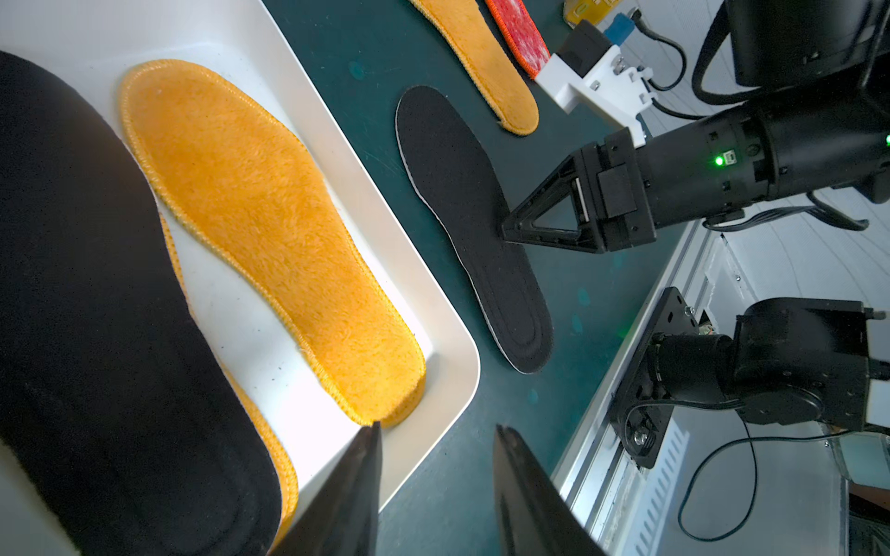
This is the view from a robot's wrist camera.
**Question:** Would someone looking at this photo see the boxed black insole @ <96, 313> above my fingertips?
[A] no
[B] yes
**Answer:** B

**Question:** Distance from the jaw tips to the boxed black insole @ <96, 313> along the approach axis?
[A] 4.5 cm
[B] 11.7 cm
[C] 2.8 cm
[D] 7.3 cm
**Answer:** A

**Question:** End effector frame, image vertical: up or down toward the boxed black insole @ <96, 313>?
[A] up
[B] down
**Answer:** A

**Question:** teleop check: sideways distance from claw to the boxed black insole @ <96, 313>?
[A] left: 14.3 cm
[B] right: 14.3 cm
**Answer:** A

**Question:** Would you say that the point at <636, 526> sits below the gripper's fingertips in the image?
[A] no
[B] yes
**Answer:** B

